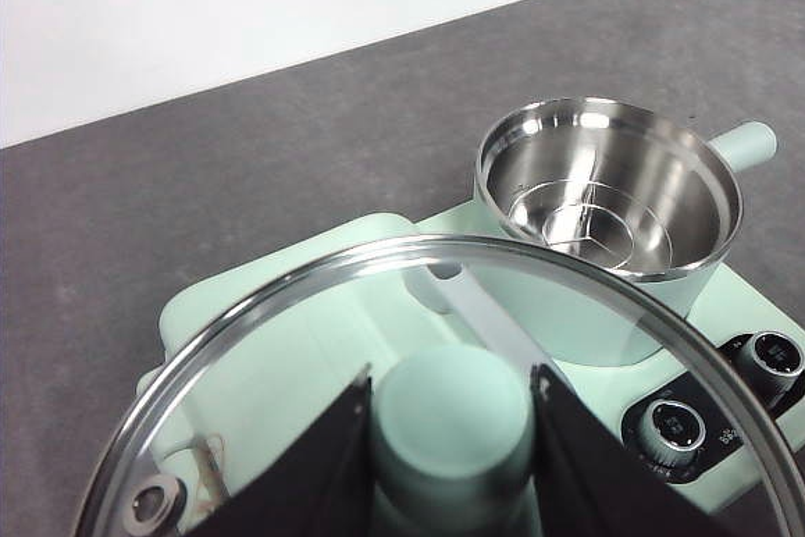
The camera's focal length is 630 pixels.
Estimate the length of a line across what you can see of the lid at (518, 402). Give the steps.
Real size ≈ 14.8 cm
Edges: (135, 402), (761, 402)
Size in pixels = 761 - 135 = 626 px
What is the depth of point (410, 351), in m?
0.351
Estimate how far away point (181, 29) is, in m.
0.595
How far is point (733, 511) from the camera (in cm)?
37.0
